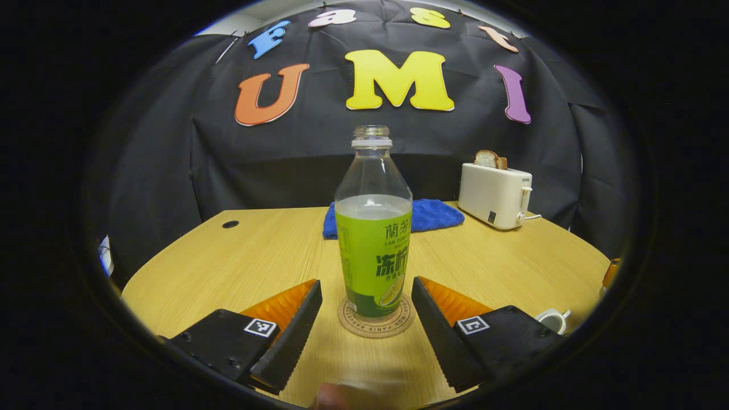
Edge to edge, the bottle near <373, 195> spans 5.4 cm.
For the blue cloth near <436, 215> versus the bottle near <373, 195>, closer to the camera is the bottle.
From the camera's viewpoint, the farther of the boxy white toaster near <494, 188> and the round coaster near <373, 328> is the boxy white toaster.
